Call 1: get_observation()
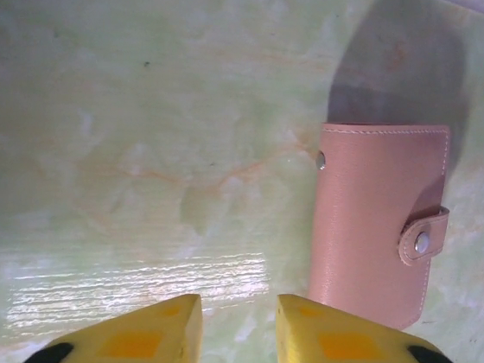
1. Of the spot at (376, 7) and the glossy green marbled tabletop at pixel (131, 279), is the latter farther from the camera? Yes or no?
no
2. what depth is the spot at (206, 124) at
From the lens, the spot at (206, 124) is about 131 millimeters away.
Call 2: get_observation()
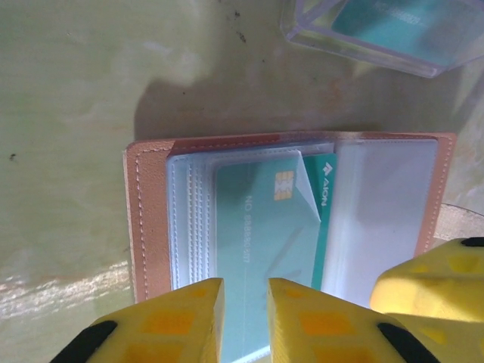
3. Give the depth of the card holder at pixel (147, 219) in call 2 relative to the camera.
From where the picture was taken, the card holder at pixel (147, 219) in call 2 is about 97 millimeters away.
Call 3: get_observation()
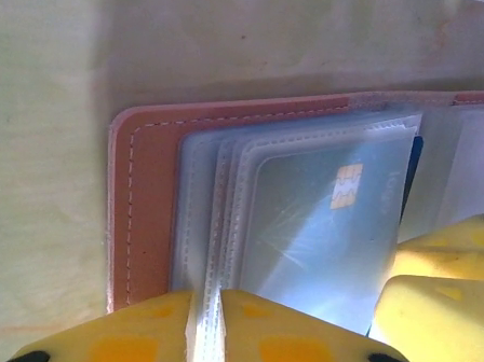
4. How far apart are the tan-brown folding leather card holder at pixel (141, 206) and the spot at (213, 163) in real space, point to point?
The segment joining the tan-brown folding leather card holder at pixel (141, 206) and the spot at (213, 163) has a length of 16 millimeters.
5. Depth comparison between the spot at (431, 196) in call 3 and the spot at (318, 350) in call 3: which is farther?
Out of the spot at (431, 196) in call 3 and the spot at (318, 350) in call 3, the one further from the camera is the spot at (431, 196) in call 3.
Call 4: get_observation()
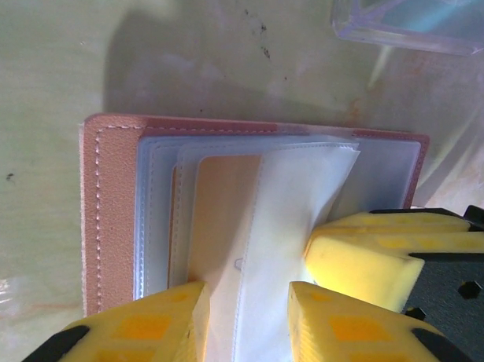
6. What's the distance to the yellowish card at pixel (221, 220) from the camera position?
The camera sees the yellowish card at pixel (221, 220) at a depth of 101 millimeters.
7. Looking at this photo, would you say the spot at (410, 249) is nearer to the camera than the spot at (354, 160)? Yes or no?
yes
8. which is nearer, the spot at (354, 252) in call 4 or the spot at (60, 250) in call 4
Of the two, the spot at (354, 252) in call 4 and the spot at (60, 250) in call 4, the one nearest the camera is the spot at (60, 250) in call 4.
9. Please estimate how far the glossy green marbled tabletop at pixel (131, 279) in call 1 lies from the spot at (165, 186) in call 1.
A straight line from the glossy green marbled tabletop at pixel (131, 279) in call 1 to the spot at (165, 186) in call 1 would be 38 millimeters long.
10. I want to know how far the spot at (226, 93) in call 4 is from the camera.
The spot at (226, 93) in call 4 sits 96 millimeters from the camera.
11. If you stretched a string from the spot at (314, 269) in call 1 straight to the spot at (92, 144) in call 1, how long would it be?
distance from the spot at (314, 269) in call 1 to the spot at (92, 144) in call 1 is roughly 106 millimeters
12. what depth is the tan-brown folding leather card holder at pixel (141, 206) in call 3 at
As far as I can tell, the tan-brown folding leather card holder at pixel (141, 206) in call 3 is 82 millimeters from the camera.
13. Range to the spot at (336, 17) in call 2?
From the lens, the spot at (336, 17) in call 2 is about 115 millimeters away.
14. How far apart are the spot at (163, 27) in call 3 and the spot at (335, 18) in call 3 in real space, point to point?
Between the spot at (163, 27) in call 3 and the spot at (335, 18) in call 3, the distance is 43 millimeters.
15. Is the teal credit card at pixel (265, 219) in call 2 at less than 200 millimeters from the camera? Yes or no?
yes
